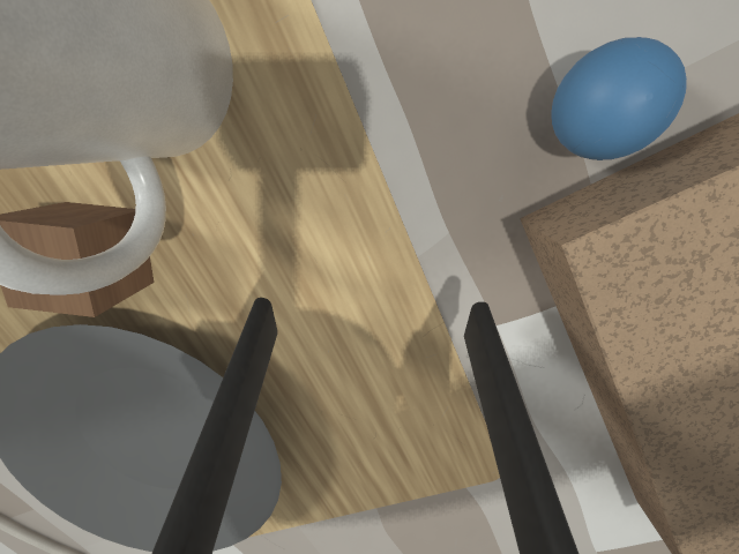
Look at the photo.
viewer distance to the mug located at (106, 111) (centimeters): 8.7
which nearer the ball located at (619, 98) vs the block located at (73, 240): ball
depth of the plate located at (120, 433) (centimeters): 21.0
